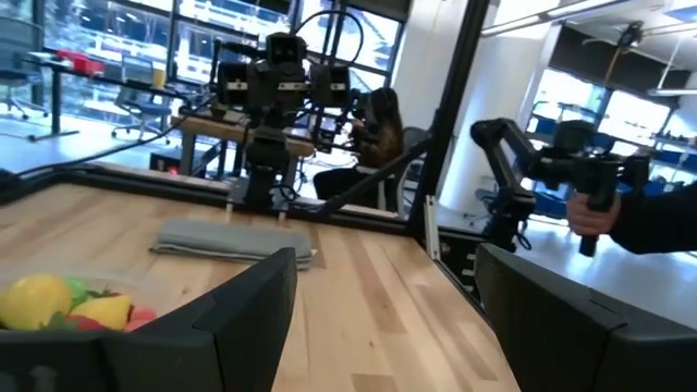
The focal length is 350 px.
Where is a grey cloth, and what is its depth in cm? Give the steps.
Location: (245, 244)
Edge pixels: (158, 233), (311, 252)
Span in the image = sqrt((311 - 158)^2 + (252 - 233)^2) = 154 px
Actual span ≈ 23.2 cm
Depth = focal length * actual span / span in the image = 350 * 23.2 / 154 = 52.7 cm
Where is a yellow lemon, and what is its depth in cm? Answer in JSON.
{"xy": [107, 309], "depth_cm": 29.9}
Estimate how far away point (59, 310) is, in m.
0.270
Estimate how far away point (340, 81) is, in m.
0.539
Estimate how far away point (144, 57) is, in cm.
356.9
